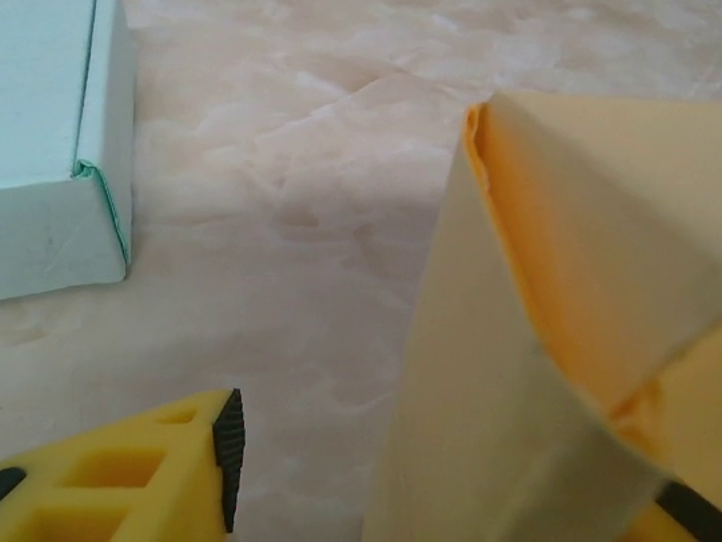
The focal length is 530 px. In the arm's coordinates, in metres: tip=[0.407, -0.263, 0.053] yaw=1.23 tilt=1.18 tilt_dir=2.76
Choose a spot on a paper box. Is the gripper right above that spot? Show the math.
Paper box: at (20, 68)
Where the gripper would land: (310, 482)
Gap right in the picture ~ -0.088 m
Gap up in the picture ~ 0.096 m
Picture right, in the arm's axes = (cos(yaw), sin(yaw)) = (cos(1.23), sin(1.23)) = (0.334, 0.942)
Picture up, in the arm's axes = (-sin(yaw), cos(yaw)) = (-0.942, 0.334)
Move = gap right * picture right + gap up * picture up = -0.088 * (0.334, 0.942) + 0.096 * (-0.942, 0.334) = (-0.120, -0.051) m
Goal = tip + move = (0.407, -0.263) + (-0.120, -0.051) = (0.287, -0.314) m
Distance to move = sqrt((-0.120)**2 + (-0.051)**2) = 0.130 m
Lined up (within 0.02 m)? 0.130 >= 0.02, so no
